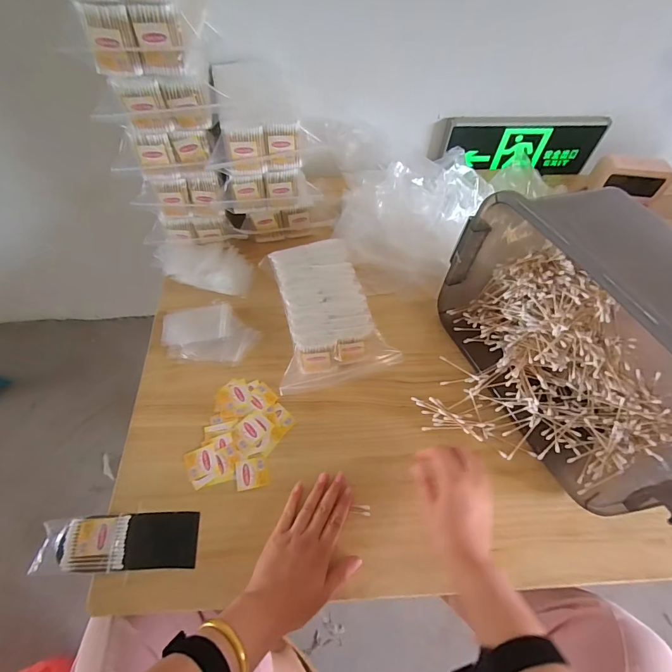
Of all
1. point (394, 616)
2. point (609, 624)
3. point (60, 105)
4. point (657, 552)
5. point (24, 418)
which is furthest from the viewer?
point (60, 105)

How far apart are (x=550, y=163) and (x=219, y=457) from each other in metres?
0.91

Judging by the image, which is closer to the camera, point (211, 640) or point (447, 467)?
point (211, 640)

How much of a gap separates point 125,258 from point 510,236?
125.3 cm

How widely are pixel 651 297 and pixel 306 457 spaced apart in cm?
43.0

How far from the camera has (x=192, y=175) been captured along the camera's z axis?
617 mm

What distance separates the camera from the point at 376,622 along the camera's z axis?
0.86m

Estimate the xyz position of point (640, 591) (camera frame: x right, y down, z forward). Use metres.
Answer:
(0.694, 0.584, 0.875)

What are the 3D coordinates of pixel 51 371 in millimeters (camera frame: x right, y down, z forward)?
(-821, 103, 1105)

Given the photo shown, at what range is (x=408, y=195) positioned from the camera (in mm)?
635

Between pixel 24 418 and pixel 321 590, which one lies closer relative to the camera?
pixel 321 590

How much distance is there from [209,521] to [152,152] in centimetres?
53.0

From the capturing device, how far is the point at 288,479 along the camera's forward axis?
0.52 meters

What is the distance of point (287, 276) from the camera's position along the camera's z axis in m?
0.60

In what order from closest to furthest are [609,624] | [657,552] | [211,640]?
1. [211,640]
2. [609,624]
3. [657,552]

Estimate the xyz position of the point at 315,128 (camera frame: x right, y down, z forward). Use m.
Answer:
(-0.036, -0.359, 0.662)

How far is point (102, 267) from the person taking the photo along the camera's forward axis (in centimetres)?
133.6

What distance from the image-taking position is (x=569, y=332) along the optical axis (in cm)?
55.1

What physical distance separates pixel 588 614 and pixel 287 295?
538mm

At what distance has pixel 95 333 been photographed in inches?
47.10

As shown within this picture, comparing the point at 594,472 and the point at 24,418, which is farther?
the point at 24,418

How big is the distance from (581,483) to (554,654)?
23.2 cm

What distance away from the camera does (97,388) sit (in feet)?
3.66
